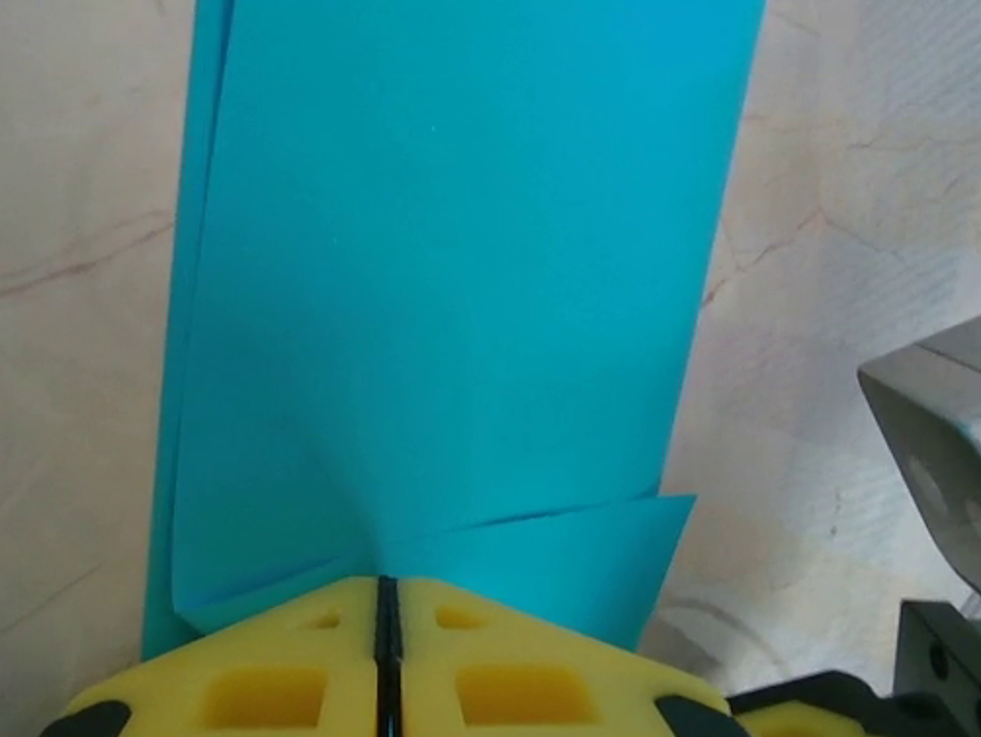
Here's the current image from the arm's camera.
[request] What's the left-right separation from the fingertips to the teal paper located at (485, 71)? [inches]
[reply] Right: 0.4 in
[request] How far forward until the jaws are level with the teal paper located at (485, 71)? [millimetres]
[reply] 22 mm
